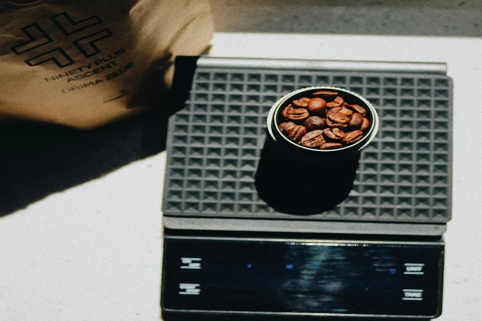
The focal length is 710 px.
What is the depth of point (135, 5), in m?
0.295
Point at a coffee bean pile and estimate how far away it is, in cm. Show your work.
Location: (324, 121)
Opposite edges: (281, 119), (369, 123)
Size in the image = √((369 - 281)² + (123 - 119)²) = 88 px
Real size ≈ 3.8 cm
Distance = focal length · real size / size in the image = 710 · 3.8 / 88 = 30.7 cm
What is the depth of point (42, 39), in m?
0.292
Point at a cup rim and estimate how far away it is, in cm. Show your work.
Location: (295, 92)
Opposite edges: (268, 114), (378, 124)
Size in the image = √((378 - 268)² + (124 - 114)²) = 110 px
Real size ≈ 4.7 cm
Distance = focal length · real size / size in the image = 710 · 4.7 / 110 = 30.3 cm
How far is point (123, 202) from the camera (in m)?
0.372
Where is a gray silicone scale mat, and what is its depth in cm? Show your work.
Location: (240, 139)
Opposite edges: (167, 150), (450, 148)
Size in the image = √((450 - 167)² + (150 - 148)²) = 283 px
Real size ≈ 13.4 cm
Distance = focal length · real size / size in the image = 710 · 13.4 / 283 = 33.6 cm
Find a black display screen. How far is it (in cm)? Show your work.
Location: (301, 277)
Opposite edges: (164, 273), (440, 280)
Size in the image = √((440 - 164)² + (280 - 273)²) = 276 px
Real size ≈ 13.0 cm
Distance = focal length · real size / size in the image = 710 · 13.0 / 276 = 33.4 cm
